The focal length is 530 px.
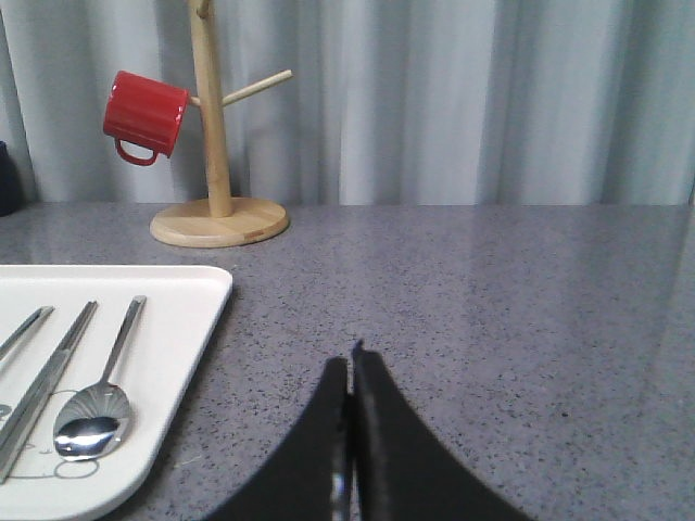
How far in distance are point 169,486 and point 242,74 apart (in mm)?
496

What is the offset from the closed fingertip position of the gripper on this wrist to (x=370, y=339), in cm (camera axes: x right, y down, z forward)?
(1.6, 3.3, 26.5)

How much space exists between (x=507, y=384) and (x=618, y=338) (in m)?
0.110

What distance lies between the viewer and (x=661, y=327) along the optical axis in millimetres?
400

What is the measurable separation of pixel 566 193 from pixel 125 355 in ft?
1.814

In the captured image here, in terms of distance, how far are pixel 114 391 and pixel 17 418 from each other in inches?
2.00

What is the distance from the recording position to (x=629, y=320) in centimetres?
40.9

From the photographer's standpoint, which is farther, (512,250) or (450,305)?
(512,250)

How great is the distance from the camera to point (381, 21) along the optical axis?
602mm

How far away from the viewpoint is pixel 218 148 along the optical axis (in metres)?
0.564

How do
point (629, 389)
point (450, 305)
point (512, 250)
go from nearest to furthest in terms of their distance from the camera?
point (629, 389)
point (450, 305)
point (512, 250)

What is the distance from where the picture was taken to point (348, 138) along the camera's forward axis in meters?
0.653

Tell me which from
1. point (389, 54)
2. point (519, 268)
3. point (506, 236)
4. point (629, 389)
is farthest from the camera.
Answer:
point (389, 54)

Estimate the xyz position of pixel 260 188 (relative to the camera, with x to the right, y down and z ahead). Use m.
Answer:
(-0.107, -0.076, 0.682)

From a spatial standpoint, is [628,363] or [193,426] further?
[628,363]

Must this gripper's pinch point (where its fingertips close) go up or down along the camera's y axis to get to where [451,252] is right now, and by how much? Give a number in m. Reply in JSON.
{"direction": "up", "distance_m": 0.027}

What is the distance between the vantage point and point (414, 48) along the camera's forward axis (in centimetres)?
63.3

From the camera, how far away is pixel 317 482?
0.069 m

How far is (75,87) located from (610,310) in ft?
2.074

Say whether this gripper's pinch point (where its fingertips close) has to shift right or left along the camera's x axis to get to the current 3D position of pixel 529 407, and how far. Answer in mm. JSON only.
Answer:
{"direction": "right", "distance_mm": 105}

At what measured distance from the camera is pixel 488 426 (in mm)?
298

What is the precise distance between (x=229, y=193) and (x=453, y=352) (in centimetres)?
33.0

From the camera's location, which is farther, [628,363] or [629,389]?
[628,363]

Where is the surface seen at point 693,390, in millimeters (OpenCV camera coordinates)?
(213, 87, 329)

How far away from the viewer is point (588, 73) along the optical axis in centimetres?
62.4

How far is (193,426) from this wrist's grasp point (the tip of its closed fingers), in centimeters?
21.1

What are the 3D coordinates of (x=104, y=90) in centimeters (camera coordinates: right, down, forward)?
(-29.2, -19.2, 65.7)
